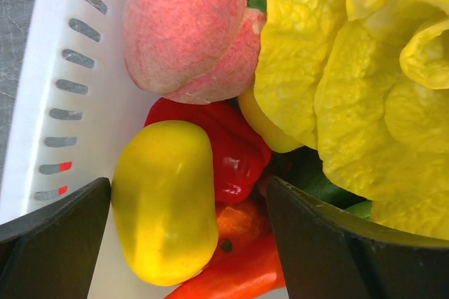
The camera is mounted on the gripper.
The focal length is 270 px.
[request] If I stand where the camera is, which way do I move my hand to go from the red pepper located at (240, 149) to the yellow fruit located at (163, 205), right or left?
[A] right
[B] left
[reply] [B] left
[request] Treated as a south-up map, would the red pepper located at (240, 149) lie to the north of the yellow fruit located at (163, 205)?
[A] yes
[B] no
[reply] [B] no
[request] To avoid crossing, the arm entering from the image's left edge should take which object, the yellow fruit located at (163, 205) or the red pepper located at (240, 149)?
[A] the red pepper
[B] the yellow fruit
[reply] [B] the yellow fruit
